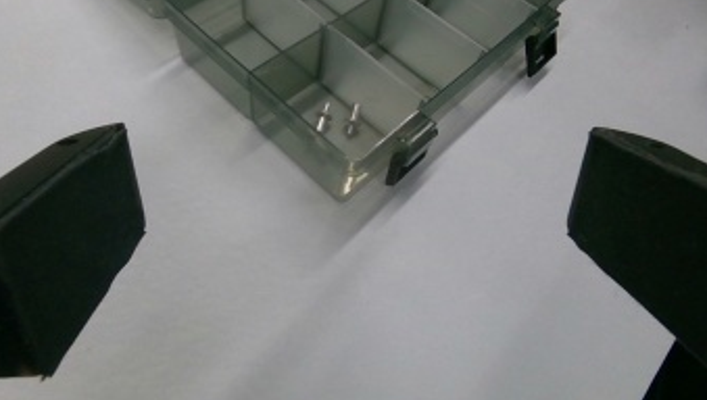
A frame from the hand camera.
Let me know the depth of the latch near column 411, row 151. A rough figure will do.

8in.

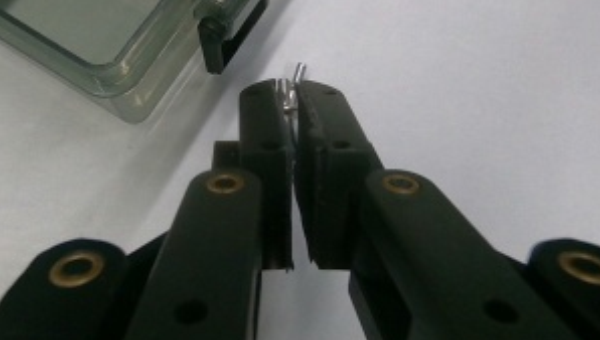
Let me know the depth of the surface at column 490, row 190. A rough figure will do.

5in.

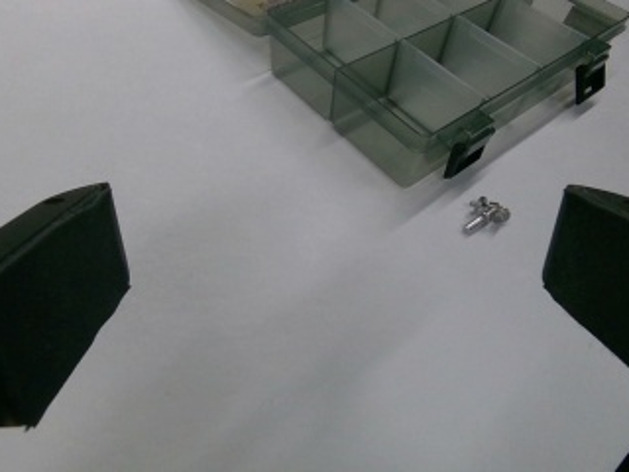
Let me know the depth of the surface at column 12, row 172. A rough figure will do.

9in.

